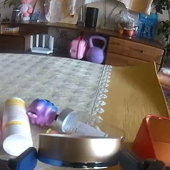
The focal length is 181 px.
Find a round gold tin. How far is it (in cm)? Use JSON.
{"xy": [80, 148], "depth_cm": 11.4}
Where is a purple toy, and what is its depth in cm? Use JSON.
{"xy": [42, 112], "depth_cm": 29.9}
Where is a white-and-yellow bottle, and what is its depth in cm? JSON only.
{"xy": [15, 125], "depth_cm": 24.9}
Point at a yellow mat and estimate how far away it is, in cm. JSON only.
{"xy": [132, 93], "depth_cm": 49.1}
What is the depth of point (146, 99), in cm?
47.1
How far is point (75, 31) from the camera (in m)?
1.853
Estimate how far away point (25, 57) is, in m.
0.649
